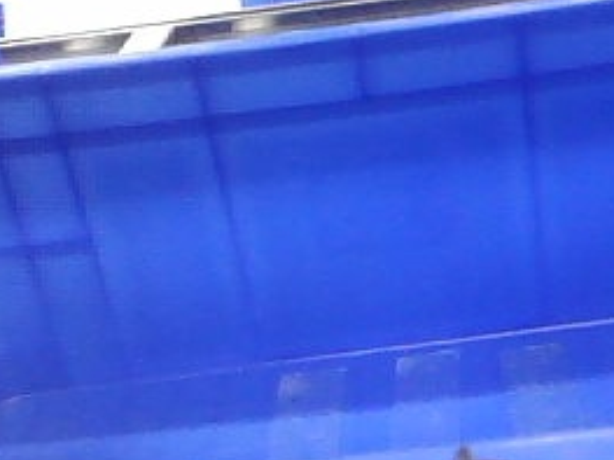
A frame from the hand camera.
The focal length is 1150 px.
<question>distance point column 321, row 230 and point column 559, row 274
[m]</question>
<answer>0.11</answer>
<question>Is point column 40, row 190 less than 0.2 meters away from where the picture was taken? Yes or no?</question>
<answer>no</answer>
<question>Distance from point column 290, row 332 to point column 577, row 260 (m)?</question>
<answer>0.14</answer>
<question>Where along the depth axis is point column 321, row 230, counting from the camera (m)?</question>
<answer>0.53</answer>
